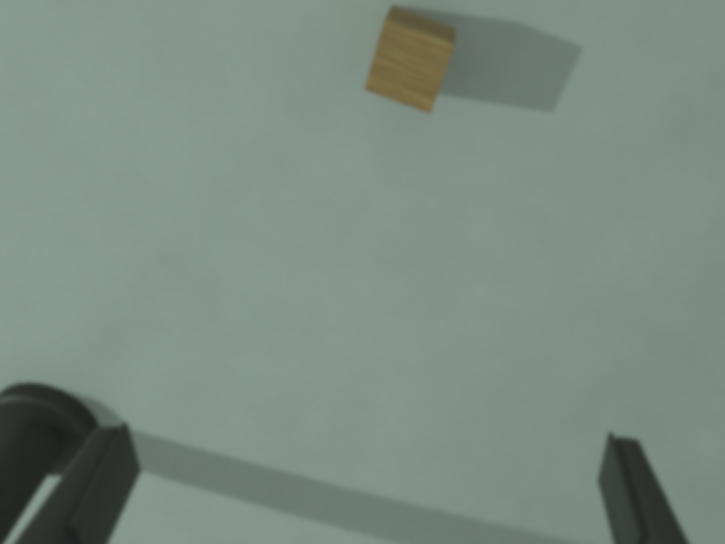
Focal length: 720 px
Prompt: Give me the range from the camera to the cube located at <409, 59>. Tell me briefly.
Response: Maybe 39.0 cm.

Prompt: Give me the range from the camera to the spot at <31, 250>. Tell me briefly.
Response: Maybe 53.3 cm.

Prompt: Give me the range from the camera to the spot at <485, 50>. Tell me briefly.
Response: Maybe 41.9 cm.

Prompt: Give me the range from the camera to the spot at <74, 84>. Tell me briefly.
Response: Maybe 46.6 cm.

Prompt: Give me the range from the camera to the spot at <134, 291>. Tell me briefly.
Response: Maybe 53.9 cm.

